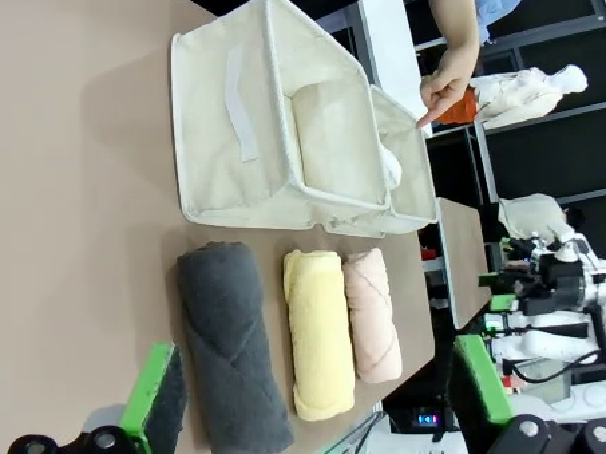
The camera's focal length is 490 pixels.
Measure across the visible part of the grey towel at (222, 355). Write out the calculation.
True size ≈ 7.5 cm
Endpoints: (191, 362), (268, 346)
Apparent size = √((268 − 191)² + (362 − 346)²) = 79 px
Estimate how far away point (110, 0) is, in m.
0.433
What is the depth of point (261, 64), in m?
0.454
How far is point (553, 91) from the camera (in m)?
3.273
